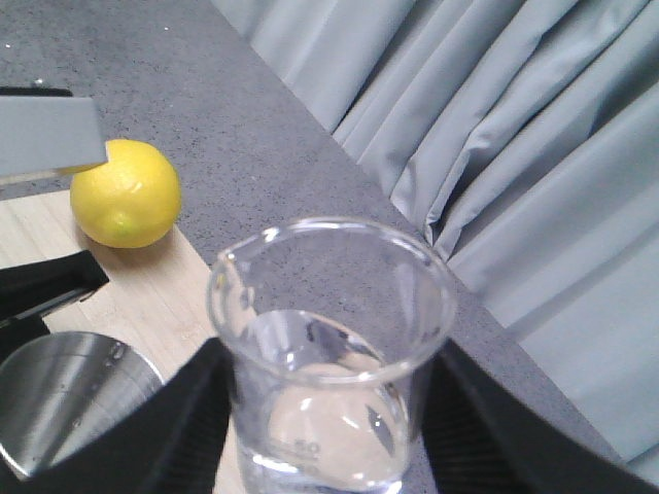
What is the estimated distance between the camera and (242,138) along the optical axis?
1.824 ft

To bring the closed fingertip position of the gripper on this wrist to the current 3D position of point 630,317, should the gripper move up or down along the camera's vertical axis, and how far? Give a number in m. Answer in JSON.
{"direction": "down", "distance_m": 0.056}

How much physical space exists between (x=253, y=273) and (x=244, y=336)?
1.4 cm

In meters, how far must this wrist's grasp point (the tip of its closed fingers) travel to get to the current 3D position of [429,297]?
0.028

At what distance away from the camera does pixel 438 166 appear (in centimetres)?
59.9

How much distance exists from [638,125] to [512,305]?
242mm

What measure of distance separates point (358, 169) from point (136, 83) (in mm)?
285

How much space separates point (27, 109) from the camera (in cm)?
14.5

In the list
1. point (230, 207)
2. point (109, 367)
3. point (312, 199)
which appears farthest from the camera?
point (312, 199)

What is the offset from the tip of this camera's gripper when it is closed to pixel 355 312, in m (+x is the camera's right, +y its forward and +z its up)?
(0.005, 0.010, 0.013)

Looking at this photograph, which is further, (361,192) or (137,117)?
(361,192)

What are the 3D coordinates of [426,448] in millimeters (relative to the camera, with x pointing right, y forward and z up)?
(21, 112, -47)

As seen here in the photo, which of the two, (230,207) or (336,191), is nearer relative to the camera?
(230,207)

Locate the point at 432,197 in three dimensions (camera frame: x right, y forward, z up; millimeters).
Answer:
(121, 613, 47)

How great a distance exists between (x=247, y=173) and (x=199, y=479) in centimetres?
44.8

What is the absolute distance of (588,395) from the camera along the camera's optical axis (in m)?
0.571

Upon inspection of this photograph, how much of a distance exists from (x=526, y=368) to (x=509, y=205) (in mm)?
186

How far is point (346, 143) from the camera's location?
2.220 feet

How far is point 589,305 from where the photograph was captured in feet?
1.899

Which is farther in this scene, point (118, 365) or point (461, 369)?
point (118, 365)

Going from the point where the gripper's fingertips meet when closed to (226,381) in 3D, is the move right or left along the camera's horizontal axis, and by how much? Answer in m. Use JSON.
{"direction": "left", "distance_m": 0.023}

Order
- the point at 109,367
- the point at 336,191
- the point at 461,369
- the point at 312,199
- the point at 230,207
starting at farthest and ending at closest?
1. the point at 336,191
2. the point at 312,199
3. the point at 230,207
4. the point at 109,367
5. the point at 461,369

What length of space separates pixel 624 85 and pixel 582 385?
325 millimetres

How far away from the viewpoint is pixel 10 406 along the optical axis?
0.136 metres

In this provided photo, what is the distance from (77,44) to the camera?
49.9 centimetres

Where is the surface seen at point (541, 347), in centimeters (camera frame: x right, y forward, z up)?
(24.9, 60.9, -13.3)

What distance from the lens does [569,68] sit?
493mm
